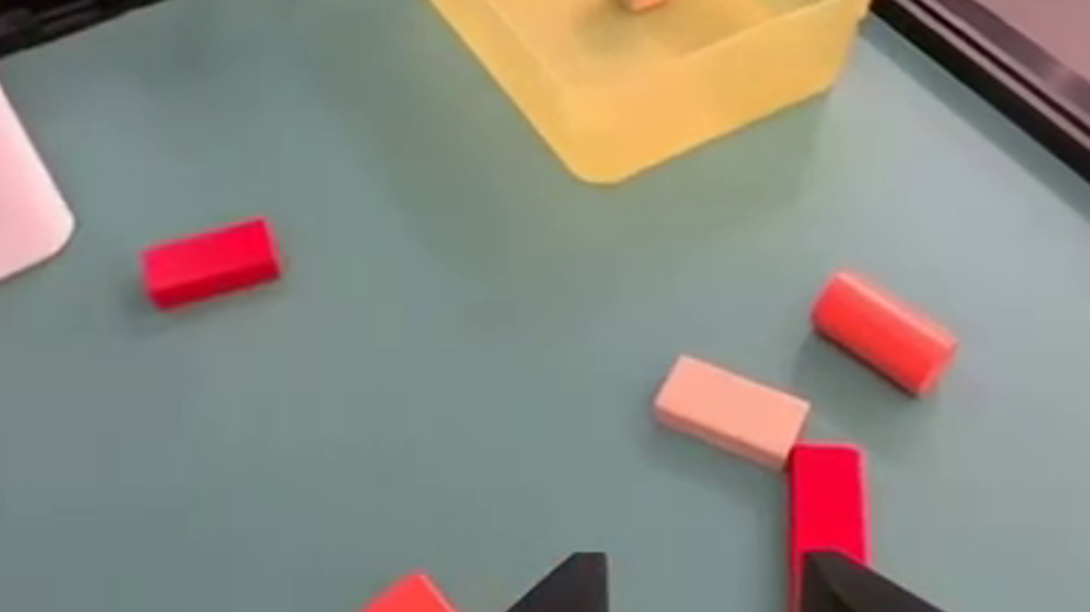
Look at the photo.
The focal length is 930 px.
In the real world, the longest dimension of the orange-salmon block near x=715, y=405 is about 6.1 centimeters.
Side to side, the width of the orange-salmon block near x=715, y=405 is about 3.2 centimeters.
